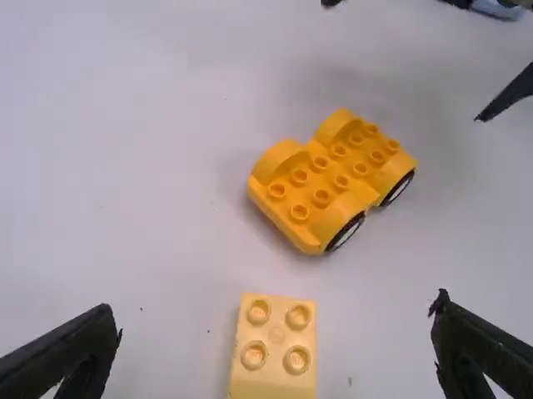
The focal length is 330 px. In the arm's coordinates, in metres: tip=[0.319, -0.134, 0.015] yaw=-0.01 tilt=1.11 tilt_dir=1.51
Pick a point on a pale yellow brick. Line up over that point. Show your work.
Pale yellow brick: at (275, 337)
Going straight down, the gripper lands at: (267, 349)
Offset right in the picture: about 0.003 m
Offset up in the picture: about 0.005 m
Picture right, in the arm's axes = (cos(yaw), sin(yaw)) = (cos(-0.01), sin(-0.01)) = (1.000, -0.010)
Picture up, in the arm's axes = (-sin(yaw), cos(yaw)) = (0.010, 1.000)
Move = offset right * picture right + offset up * picture up = 0.003 * (1.000, -0.010) + 0.005 * (0.010, 1.000) = (0.003, 0.005) m
New position = tip + move = (0.319, -0.134) + (0.003, 0.005) = (0.322, -0.129) m
Length of the move = sqrt(0.003^2 + 0.005^2) = 0.006 m
Lined up already (within 0.02 m)? 0.006 < 0.02, so yes
